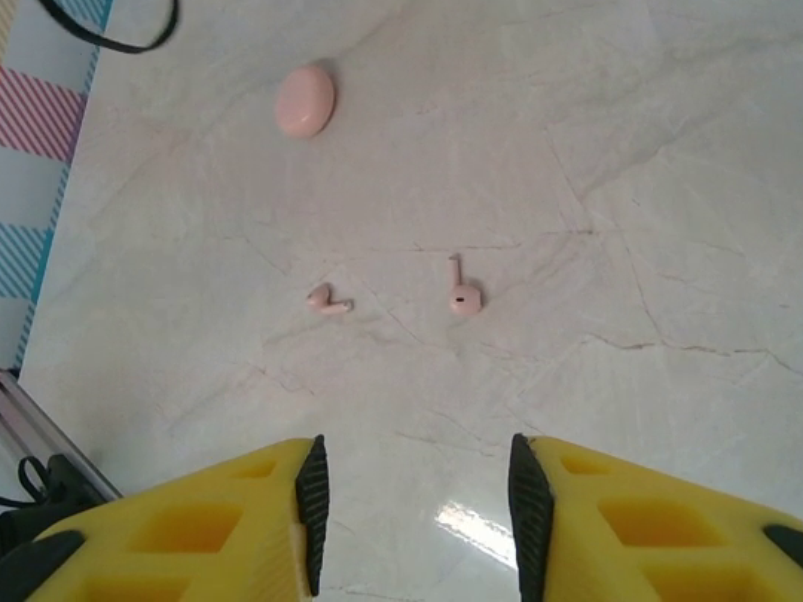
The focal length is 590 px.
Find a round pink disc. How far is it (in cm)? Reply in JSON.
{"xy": [307, 92], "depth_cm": 38.0}
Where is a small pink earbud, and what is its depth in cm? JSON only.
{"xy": [466, 298], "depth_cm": 28.6}
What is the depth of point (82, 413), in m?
0.55
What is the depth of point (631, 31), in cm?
26.5
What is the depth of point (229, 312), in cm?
42.4
